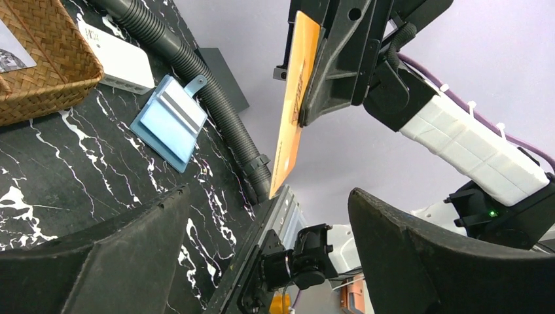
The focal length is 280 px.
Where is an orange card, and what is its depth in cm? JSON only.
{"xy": [307, 27], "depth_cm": 13.3}
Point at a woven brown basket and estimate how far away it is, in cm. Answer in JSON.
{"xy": [54, 91], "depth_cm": 25.1}
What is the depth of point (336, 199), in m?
0.77
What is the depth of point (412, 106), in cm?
29.6
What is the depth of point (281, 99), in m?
0.69
